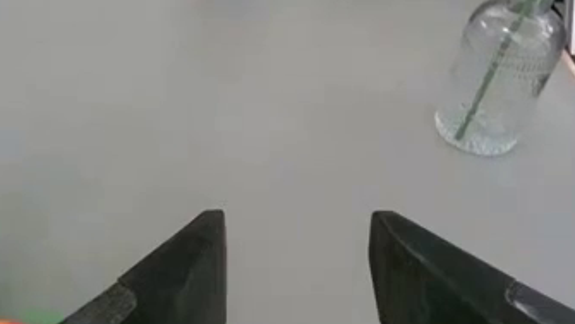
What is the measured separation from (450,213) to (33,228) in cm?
26.4

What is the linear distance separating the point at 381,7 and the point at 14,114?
360 millimetres

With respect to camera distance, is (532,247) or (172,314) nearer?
(172,314)

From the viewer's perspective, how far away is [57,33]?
1.553ft

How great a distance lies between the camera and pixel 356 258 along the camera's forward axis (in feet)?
1.11

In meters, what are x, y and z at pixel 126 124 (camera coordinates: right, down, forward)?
(-0.119, -0.028, 0.401)

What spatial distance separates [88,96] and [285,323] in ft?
0.77

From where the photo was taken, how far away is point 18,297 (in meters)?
0.29

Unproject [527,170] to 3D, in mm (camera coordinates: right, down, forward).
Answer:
(171, 6, 412)

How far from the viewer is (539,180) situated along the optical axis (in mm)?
406

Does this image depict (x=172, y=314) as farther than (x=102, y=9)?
No

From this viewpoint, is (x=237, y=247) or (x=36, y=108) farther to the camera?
(x=36, y=108)

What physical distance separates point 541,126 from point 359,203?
0.18m

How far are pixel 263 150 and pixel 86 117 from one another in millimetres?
133

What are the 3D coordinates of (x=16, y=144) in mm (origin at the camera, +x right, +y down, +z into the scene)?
(-189, -12, 373)

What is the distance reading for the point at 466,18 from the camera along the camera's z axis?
566mm

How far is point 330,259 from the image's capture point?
336mm

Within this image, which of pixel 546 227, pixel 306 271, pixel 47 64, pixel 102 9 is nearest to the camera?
pixel 306 271

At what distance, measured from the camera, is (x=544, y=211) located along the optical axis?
386 mm

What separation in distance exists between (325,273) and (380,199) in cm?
7.3

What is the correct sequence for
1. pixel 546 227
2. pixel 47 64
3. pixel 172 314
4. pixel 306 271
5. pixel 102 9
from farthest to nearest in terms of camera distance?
1. pixel 102 9
2. pixel 47 64
3. pixel 546 227
4. pixel 306 271
5. pixel 172 314

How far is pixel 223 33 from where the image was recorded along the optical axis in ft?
1.64

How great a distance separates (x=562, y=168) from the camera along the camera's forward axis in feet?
1.37
